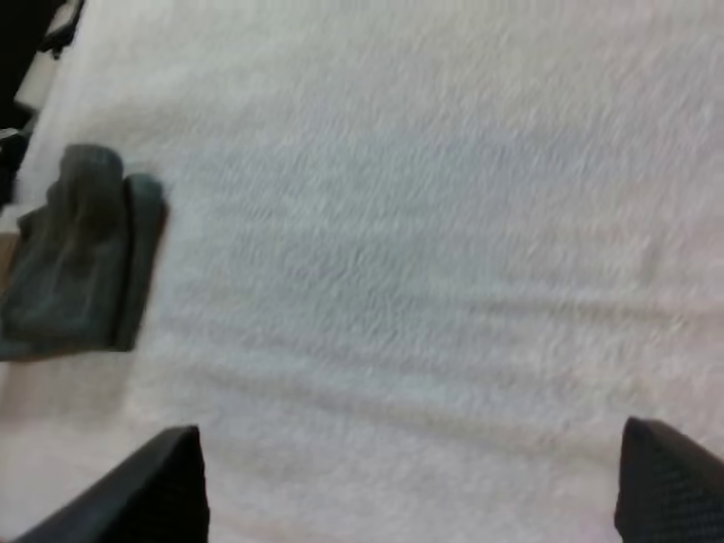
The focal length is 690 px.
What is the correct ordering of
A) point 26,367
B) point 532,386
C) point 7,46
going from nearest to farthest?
point 532,386, point 26,367, point 7,46

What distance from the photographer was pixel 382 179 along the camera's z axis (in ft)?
1.554

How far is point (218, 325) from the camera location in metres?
0.513

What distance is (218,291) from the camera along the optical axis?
0.524 metres

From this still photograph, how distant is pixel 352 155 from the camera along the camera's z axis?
0.495 metres

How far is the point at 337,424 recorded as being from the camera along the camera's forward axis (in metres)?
0.432

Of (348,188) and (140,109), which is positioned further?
(140,109)

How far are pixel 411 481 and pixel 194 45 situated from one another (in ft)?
1.483

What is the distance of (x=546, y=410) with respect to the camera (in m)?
0.367

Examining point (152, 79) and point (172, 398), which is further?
point (152, 79)

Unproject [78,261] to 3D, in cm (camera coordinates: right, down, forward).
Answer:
(-23.3, -1.6, 55.5)

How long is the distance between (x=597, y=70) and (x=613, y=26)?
2.9 centimetres

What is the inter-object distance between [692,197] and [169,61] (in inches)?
19.28

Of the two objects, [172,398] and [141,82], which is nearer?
[172,398]

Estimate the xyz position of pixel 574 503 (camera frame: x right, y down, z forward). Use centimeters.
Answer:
(10.2, 11.1, 34.7)

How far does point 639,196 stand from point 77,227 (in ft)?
1.381

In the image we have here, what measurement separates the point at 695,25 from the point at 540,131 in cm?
9.9

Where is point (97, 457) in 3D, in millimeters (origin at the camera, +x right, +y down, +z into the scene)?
(-209, 135, 534)

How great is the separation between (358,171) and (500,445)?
217mm

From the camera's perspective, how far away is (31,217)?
2.112 feet

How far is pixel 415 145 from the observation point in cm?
46.7

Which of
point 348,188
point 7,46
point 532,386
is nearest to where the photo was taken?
point 532,386

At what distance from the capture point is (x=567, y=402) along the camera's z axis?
1.191ft
